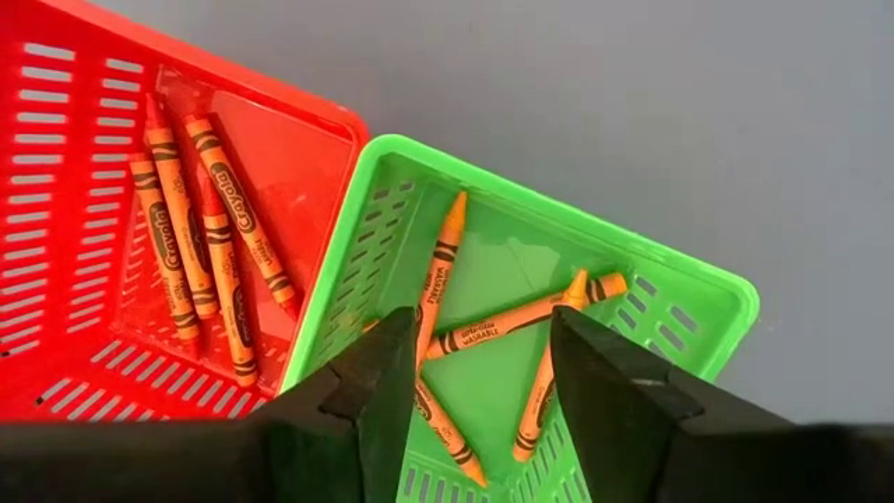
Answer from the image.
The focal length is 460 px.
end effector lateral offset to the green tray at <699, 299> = 6.4 cm to the right
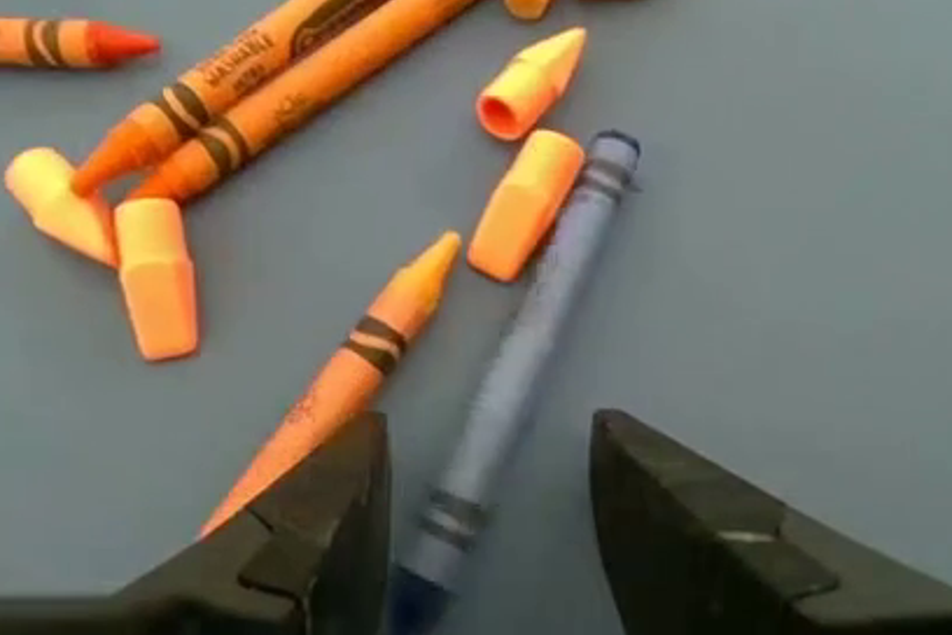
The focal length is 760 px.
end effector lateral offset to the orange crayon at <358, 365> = 2.0 cm to the left
